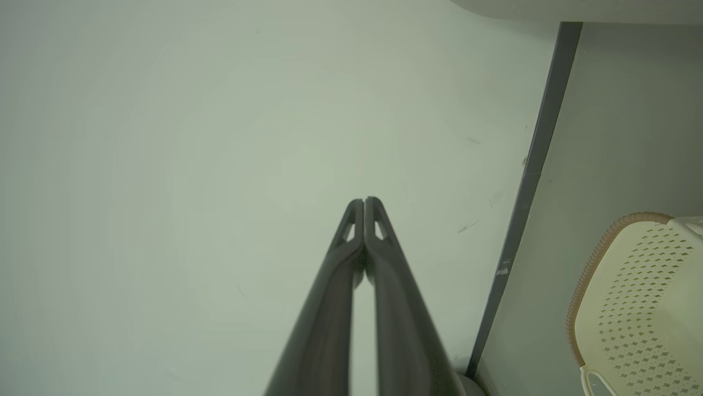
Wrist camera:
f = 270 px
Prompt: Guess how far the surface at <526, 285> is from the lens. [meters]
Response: 0.739

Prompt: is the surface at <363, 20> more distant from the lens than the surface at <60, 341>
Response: No.

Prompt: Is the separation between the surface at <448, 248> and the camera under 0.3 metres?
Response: No.

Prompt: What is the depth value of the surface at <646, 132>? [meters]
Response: 0.381

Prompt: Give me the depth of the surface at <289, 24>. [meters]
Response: 0.419

